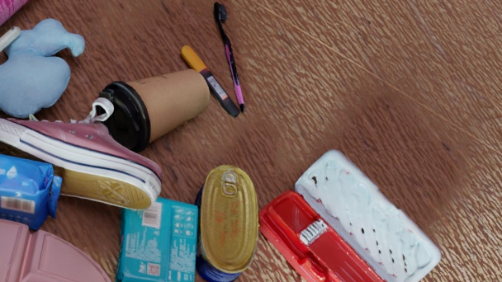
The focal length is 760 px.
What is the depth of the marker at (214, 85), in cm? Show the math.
Opposite edges: (182, 47), (238, 116)
Physical size parallel to the image plane: about 12.3 cm
Apparent size = sqrt((238 - 182)^2 + (116 - 47)^2) = 89 px
Distance from the camera = focal length * physical size / apparent size = 760 * 12.3 / 89 = 105.0 cm
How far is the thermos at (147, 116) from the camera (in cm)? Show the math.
Opposite edges: (109, 132), (200, 74)
Physical size parallel to the image plane: about 13.9 cm
Apparent size = sqrt((200 - 109)^2 + (132 - 74)^2) = 108 px
Distance from the camera = focal length * physical size / apparent size = 760 * 13.9 / 108 = 97.8 cm
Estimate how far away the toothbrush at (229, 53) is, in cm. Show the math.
Opposite edges: (217, 2), (239, 110)
Physical size parallel to the image plane: about 15.8 cm
Apparent size = sqrt((239 - 217)^2 + (110 - 2)^2) = 110 px
Distance from the camera = focal length * physical size / apparent size = 760 * 15.8 / 110 = 109.2 cm
